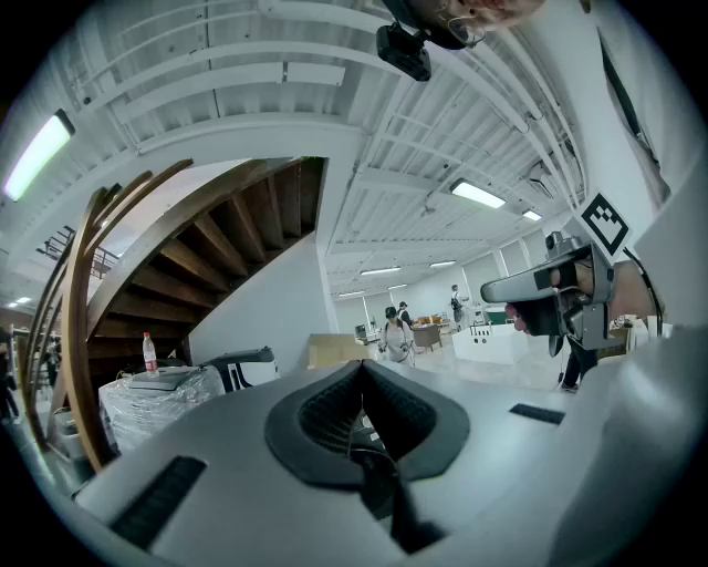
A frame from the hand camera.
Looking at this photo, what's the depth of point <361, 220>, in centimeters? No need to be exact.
242cm
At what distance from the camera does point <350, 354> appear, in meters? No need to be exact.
1.46m
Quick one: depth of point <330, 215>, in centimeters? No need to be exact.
173cm
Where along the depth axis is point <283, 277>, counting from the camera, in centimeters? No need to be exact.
195cm
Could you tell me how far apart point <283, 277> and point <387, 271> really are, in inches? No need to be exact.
126in
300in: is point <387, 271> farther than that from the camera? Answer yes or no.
No
